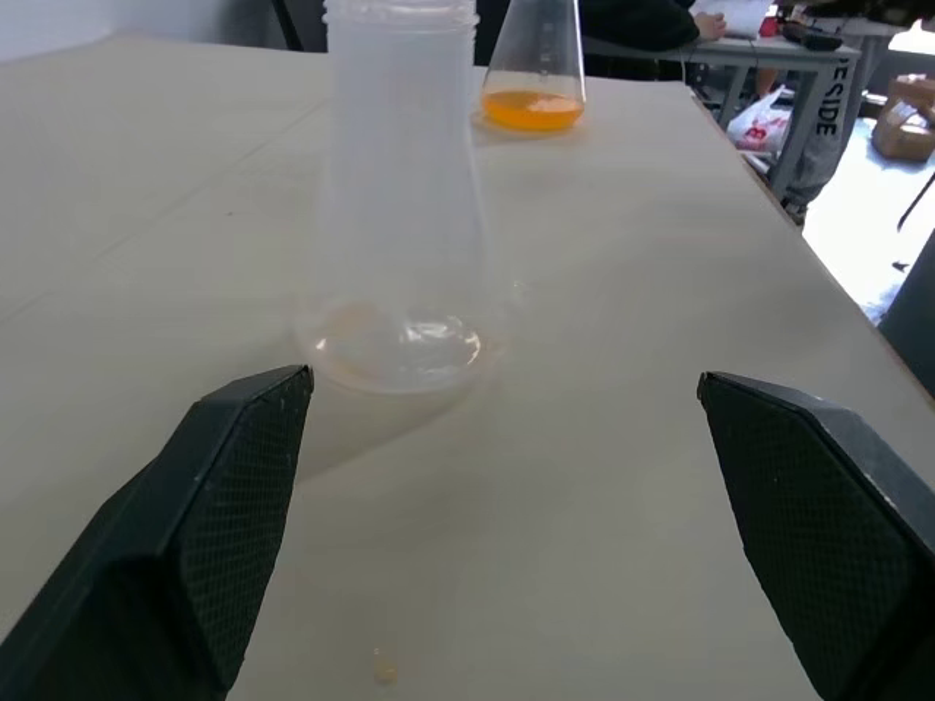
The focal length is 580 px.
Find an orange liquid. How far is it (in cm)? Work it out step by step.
Location: (528, 110)
Opposite edges: (484, 110), (582, 110)
Apparent size = 582 - 484 = 98 px
Real size ~ 8.8 cm
Distance from the camera = focal length * real size / apparent size = 580 * 8.8 / 98 = 52.1 cm
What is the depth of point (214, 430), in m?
0.07
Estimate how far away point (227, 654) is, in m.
0.07
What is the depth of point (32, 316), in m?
0.26
